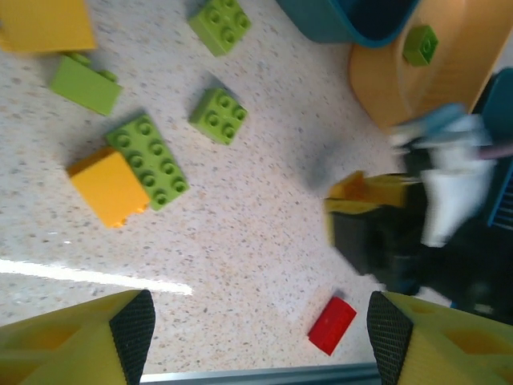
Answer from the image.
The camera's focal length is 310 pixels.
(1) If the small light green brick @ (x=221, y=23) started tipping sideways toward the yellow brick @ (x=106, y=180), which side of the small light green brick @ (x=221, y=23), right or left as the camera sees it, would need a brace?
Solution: Left
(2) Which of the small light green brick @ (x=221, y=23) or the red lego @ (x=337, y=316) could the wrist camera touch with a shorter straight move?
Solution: The small light green brick
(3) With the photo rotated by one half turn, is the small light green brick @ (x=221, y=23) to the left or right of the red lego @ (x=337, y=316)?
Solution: Right
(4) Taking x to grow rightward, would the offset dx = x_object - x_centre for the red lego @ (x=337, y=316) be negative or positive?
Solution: Positive
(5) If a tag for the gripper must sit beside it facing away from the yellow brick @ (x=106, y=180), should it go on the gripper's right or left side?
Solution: Right
